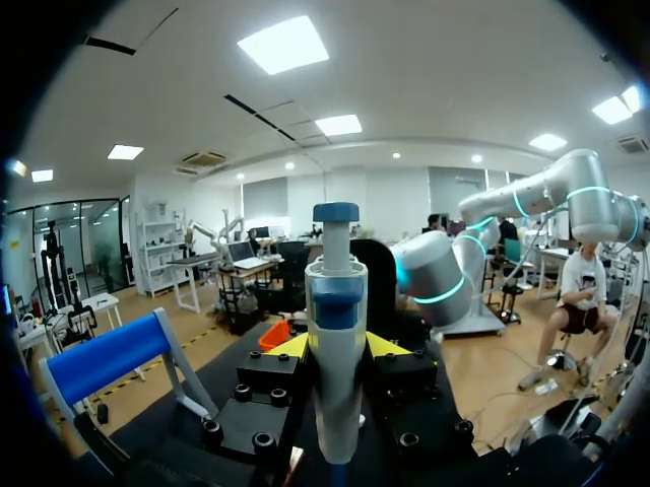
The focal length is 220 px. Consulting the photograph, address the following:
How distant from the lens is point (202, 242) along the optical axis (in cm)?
474.6

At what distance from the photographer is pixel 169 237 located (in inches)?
147.19

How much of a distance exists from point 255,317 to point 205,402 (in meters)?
2.41

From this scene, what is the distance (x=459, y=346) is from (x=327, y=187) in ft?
15.37

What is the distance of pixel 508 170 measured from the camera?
3.98 m

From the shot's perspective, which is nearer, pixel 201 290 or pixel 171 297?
pixel 171 297

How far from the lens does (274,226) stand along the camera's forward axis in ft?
19.23

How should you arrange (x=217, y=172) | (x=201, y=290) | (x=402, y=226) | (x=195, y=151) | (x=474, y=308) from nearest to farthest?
(x=474, y=308)
(x=195, y=151)
(x=201, y=290)
(x=217, y=172)
(x=402, y=226)

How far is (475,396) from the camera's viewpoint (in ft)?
3.34

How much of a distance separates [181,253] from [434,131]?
5649 mm

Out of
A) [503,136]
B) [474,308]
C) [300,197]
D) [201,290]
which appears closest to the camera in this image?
[474,308]

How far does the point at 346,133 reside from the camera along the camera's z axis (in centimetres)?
317.3

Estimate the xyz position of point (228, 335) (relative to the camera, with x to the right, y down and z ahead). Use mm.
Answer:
(-1199, 914, 2076)

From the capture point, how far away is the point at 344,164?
4.90 metres

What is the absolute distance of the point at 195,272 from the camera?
433.9 cm

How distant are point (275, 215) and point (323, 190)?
154.4 cm

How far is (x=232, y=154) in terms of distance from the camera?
351.9 centimetres

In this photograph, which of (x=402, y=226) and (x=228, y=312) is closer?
(x=228, y=312)

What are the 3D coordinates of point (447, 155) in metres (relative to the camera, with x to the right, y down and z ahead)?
(2.352, -2.062, 3.756)

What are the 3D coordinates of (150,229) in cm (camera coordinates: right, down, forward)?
(-390.7, -50.8, 330.3)

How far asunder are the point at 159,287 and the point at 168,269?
0.45m

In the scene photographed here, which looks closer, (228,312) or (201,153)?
(228,312)

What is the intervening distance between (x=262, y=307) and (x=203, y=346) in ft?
2.85
